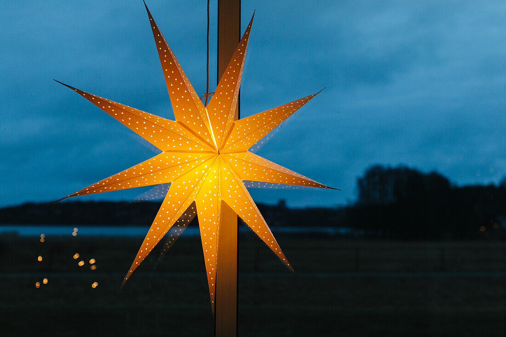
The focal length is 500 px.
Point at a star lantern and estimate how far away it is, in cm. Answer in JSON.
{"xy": [201, 158], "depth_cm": 90.5}
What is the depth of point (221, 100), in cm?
89.6
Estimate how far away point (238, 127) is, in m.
0.921
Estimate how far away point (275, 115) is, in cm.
94.9
